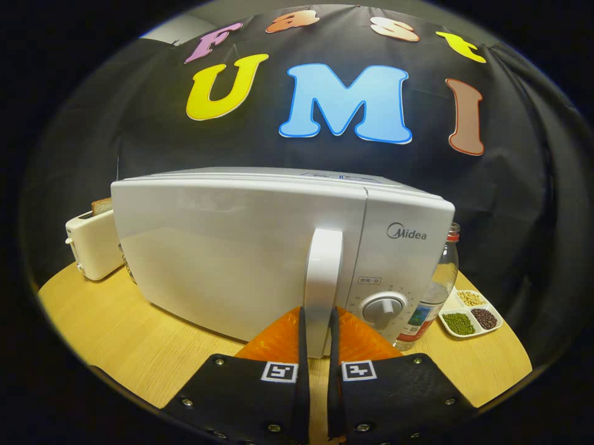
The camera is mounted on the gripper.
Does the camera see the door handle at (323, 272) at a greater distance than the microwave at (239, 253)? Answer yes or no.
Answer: no
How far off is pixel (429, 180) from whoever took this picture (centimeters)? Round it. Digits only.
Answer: 43
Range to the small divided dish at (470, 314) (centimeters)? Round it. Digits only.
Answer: 22
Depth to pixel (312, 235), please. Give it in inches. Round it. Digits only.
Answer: 5
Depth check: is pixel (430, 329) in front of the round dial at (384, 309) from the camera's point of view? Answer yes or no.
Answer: no
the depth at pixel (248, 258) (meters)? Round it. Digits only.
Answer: 0.15
